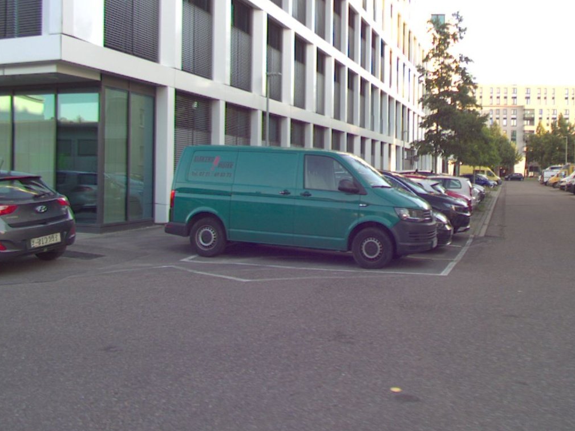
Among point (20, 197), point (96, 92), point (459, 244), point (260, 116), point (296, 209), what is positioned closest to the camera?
point (20, 197)

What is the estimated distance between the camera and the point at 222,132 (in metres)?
17.2

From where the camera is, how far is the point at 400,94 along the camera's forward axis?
4445cm

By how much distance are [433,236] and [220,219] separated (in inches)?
148

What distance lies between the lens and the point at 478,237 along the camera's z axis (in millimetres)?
14926

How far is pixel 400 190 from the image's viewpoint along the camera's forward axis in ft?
30.8

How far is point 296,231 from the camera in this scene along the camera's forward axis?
9548mm

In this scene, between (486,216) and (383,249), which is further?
(486,216)

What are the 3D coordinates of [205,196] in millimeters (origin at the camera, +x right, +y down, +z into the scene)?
(-1403, -340, 10164)

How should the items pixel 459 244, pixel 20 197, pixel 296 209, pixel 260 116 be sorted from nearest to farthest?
pixel 20 197, pixel 296 209, pixel 459 244, pixel 260 116

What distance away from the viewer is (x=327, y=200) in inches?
365

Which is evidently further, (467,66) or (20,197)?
(467,66)

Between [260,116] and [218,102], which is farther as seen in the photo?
[260,116]

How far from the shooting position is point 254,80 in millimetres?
19461

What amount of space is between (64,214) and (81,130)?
27.3 m

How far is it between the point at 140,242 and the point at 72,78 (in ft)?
13.1

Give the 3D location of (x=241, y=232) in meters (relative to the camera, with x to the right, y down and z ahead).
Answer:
(-0.75, 0.27, 9.92)

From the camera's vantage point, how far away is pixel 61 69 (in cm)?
1165

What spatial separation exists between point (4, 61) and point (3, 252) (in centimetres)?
512

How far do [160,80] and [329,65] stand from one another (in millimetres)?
14375

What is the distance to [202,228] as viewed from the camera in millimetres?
10208

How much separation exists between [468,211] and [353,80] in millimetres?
19275

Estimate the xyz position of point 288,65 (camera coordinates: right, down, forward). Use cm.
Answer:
(5, -569, 2197)
